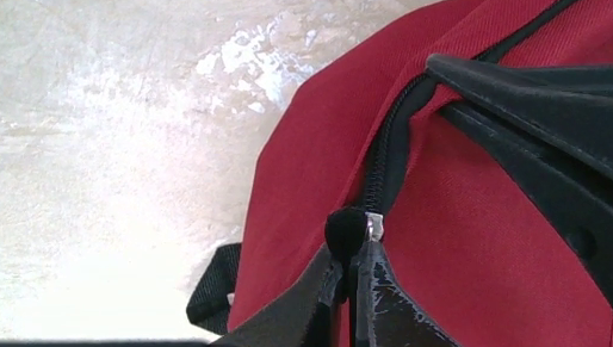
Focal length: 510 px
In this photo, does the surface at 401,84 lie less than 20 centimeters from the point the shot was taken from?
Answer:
Yes
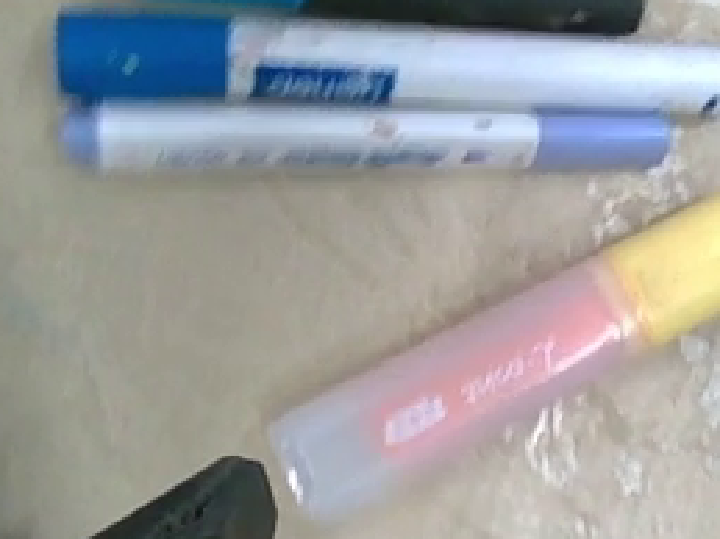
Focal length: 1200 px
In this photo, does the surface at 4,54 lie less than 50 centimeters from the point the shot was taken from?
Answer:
Yes
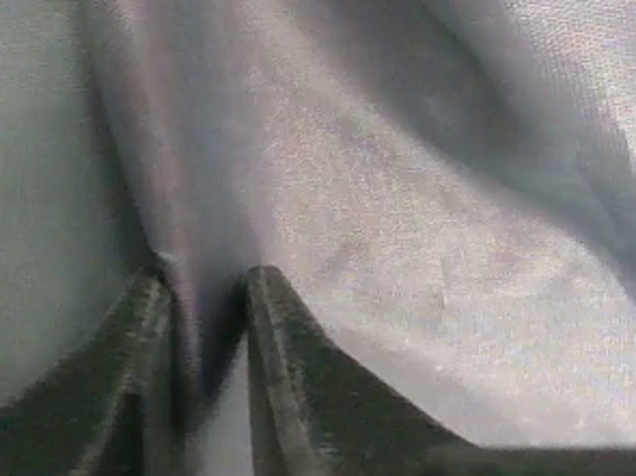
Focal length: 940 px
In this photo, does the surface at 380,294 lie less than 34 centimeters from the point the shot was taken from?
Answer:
Yes
